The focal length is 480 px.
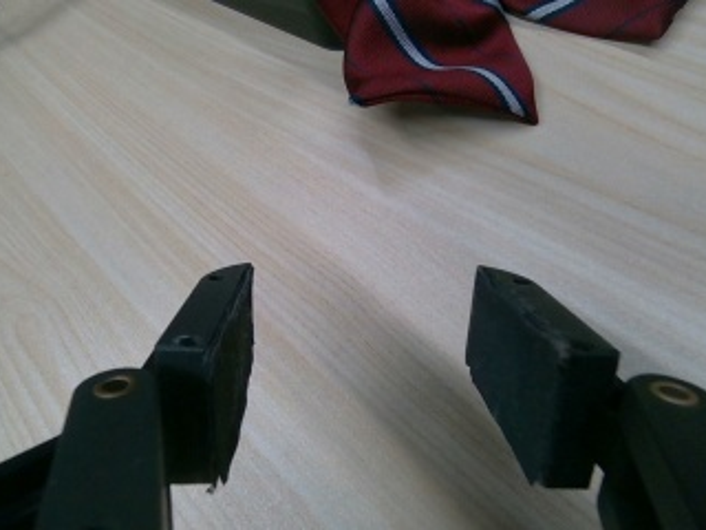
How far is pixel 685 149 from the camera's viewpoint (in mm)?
145

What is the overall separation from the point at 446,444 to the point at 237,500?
0.195 ft

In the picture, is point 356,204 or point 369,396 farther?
point 356,204

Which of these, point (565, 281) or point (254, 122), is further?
point (254, 122)

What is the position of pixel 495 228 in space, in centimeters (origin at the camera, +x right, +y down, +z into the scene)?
(4.2, -1.1, 14.7)

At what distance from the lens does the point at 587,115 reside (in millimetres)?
156

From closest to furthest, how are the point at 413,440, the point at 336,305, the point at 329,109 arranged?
the point at 413,440
the point at 336,305
the point at 329,109

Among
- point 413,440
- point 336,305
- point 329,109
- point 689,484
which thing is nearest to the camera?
point 689,484

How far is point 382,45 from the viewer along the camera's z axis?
0.525ft

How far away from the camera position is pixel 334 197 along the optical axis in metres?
0.164

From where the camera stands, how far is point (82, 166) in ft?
0.650

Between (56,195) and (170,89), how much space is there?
0.067 m

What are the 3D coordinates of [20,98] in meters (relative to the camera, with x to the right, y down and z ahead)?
(-0.169, -0.085, 0.229)

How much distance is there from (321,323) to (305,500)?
0.049 m

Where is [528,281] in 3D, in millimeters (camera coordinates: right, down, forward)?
(32, 3, 92)

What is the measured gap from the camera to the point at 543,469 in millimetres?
75

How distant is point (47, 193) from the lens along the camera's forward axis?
19.7cm

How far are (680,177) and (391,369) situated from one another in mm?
98

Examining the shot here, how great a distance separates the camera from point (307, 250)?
0.158m

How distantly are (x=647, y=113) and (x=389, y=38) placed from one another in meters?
0.083

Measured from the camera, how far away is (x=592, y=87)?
160 mm

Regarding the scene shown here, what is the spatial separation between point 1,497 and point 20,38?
286 millimetres

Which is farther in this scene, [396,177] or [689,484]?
[396,177]
